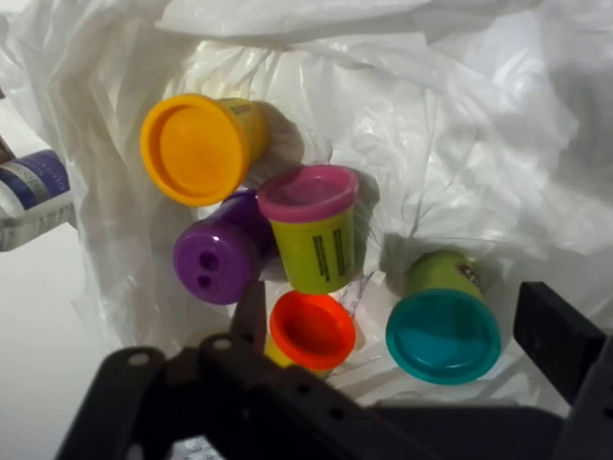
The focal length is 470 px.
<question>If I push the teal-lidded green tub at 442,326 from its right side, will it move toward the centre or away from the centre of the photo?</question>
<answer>Toward the centre.</answer>
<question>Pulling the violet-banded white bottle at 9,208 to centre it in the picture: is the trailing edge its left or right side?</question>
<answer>Left.</answer>
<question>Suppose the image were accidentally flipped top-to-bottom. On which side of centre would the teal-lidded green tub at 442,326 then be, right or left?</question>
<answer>Right.</answer>
